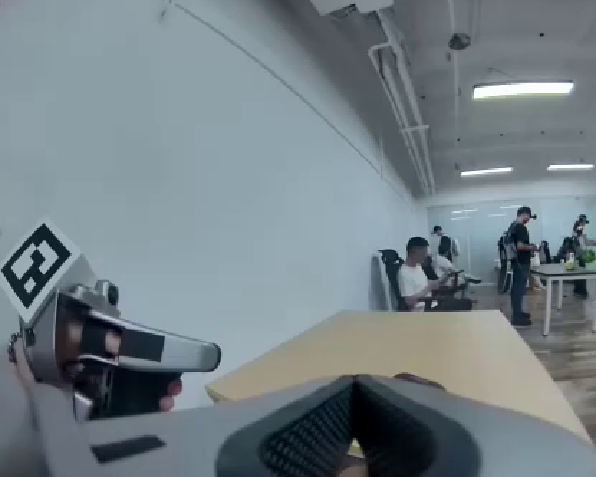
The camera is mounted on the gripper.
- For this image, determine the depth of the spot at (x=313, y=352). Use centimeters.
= 78.5
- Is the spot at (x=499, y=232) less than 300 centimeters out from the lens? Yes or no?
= No
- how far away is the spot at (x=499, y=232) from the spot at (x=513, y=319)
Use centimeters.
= 306.6
